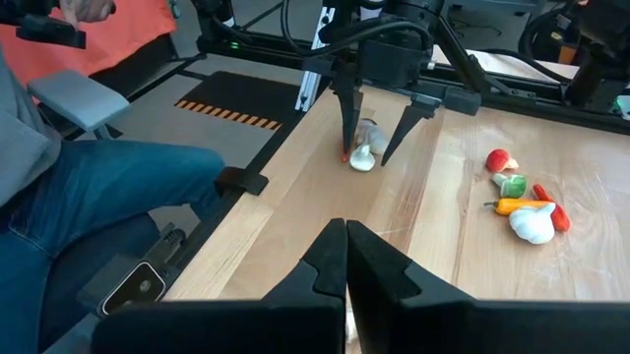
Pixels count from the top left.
[request] Of the two upright gridlines in a rule-of-thirds overlay, which one, right or left, is closer to the garlic bulb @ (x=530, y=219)?
[reply] Right.
[request] Would shifting the gripper to the left, as the camera sees it, shrink its sideways misalignment with the garlic bulb?
[reply] No.
[request] Counting pixel columns from the left edge, does the red carrot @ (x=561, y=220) come after the middle column?
[reply] Yes.
